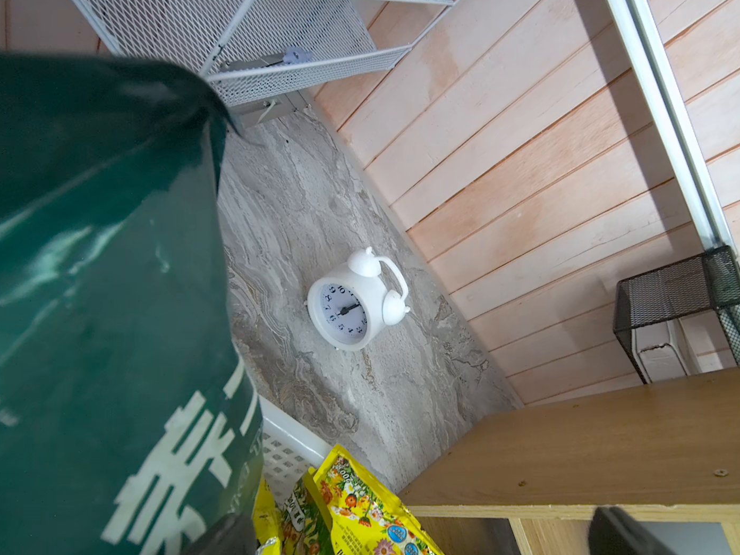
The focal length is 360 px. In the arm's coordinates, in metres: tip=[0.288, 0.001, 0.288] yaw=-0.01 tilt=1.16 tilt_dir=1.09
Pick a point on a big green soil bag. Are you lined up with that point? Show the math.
Big green soil bag: pixel (25, 222)
Spot straight below the gripper: (156, 521)
Error right in the image ≈ -0.091 m
Error up in the image ≈ 0.041 m
Image right, in the arm's axes = (cos(yaw), sin(yaw)) = (cos(-0.01), sin(-0.01)) = (1.000, -0.010)
Image up, in the arm's axes = (-sin(yaw), cos(yaw)) = (0.010, 1.000)
Move = error right × image right + error up × image up = -0.091 × (1.000, -0.010) + 0.041 × (0.010, 1.000) = (-0.091, 0.042) m
Target = tip + move = (0.288, 0.001) + (-0.091, 0.042) = (0.197, 0.043) m
Length of the move = √((-0.091)² + 0.042²) = 0.100 m
Lined up (within 0.02 m)? 0.100 ≥ 0.02, so no
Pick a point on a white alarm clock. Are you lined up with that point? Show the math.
White alarm clock: pixel (351, 304)
Spot straight below the gripper: (156, 521)
Error right in the image ≈ 0.110 m
Error up in the image ≈ 0.194 m
Image right, in the arm's axes = (cos(yaw), sin(yaw)) = (cos(-0.01), sin(-0.01)) = (1.000, -0.010)
Image up, in the arm's axes = (-sin(yaw), cos(yaw)) = (0.010, 1.000)
Move = error right × image right + error up × image up = 0.110 × (1.000, -0.010) + 0.194 × (0.010, 1.000) = (0.112, 0.193) m
Target = tip + move = (0.288, 0.001) + (0.112, 0.193) = (0.400, 0.194) m
Length of the move = √(0.112² + 0.193²) = 0.223 m
Lined up (within 0.02 m)? 0.223 ≥ 0.02, so no
